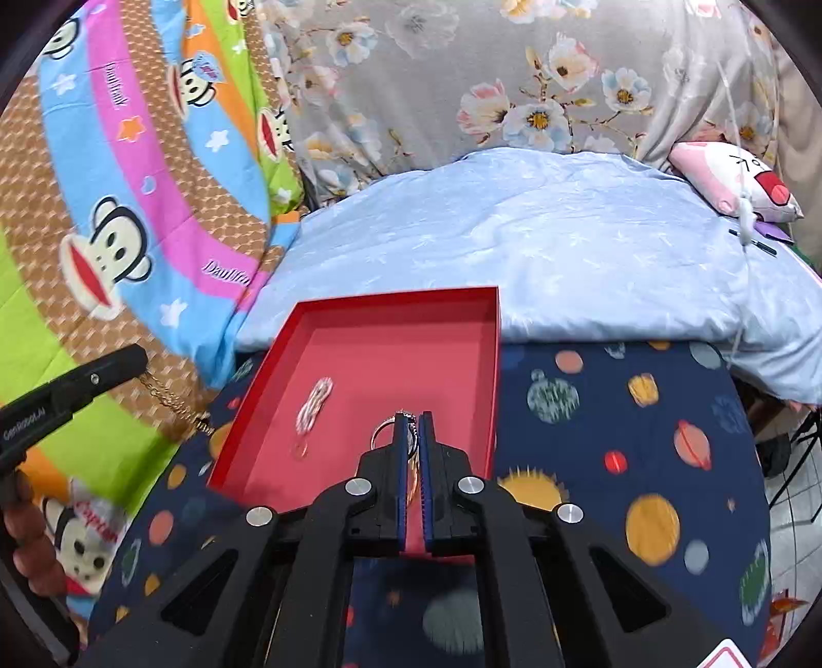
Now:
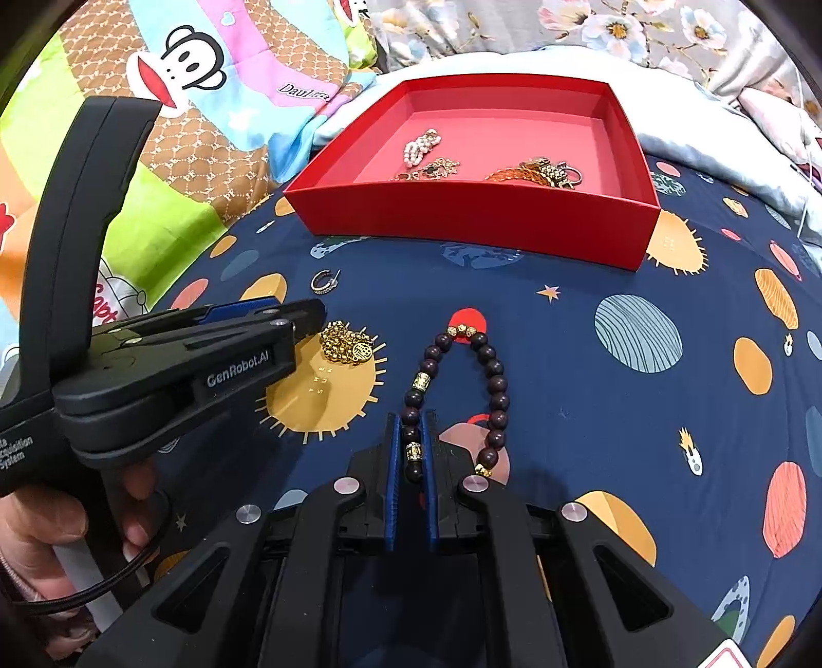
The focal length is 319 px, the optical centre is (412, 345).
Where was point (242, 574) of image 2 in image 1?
on the gripper
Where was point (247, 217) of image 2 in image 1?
[190, 443]
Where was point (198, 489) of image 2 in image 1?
out of view
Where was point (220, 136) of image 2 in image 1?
[154, 341]
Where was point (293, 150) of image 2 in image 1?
[219, 354]
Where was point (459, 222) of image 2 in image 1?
hidden
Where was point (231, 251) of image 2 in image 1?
[184, 489]
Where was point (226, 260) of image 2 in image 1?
[181, 499]
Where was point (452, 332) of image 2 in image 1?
hidden
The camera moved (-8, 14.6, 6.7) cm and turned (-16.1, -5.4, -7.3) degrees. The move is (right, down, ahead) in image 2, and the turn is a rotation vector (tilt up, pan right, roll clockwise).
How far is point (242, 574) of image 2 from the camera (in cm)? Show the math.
In image 1: it moves with the camera, so can't triangulate
Estimated depth ≈ 4.5 cm
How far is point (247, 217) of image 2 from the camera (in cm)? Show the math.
In image 1: (190, 443)
Lens distortion: too large to triangulate
Estimated depth ≈ 32.2 cm
